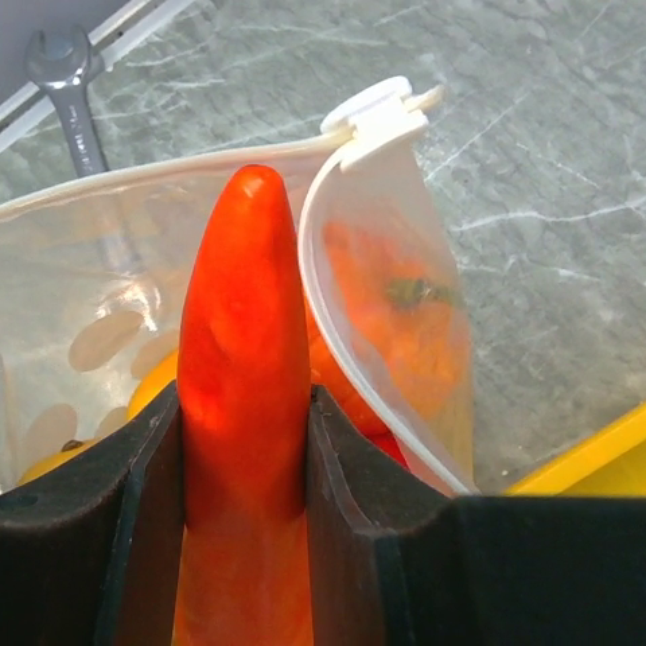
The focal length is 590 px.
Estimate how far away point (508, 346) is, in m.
0.318
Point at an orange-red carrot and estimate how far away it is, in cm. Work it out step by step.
Pixel: (245, 310)
Edge pixels: (181, 405), (308, 405)
Size in pixels = 308 - 181 = 127 px
Actual size ~ 2.6 cm
Depth = focal length * actual size / size in pixels = 590 * 2.6 / 127 = 12.1 cm
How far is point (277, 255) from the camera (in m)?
0.110
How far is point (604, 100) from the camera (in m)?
0.326
